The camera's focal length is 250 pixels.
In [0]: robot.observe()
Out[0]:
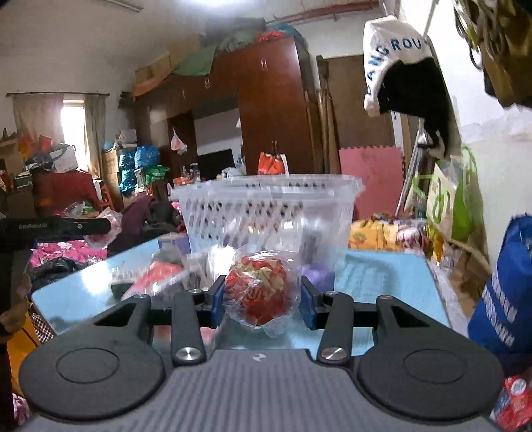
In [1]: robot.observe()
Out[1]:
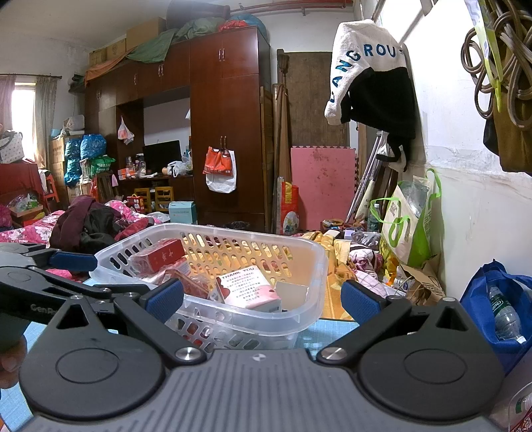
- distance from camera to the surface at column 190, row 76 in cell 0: 9 feet
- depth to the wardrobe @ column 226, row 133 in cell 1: 8 feet
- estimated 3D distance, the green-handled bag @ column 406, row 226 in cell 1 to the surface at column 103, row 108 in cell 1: 12 feet
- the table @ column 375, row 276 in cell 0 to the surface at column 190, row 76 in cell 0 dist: 11 feet
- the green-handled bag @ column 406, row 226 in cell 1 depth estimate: 3 feet
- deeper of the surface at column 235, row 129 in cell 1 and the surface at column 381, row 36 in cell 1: The surface at column 235, row 129 in cell 1
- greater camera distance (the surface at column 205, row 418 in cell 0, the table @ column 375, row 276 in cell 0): The table @ column 375, row 276 in cell 0
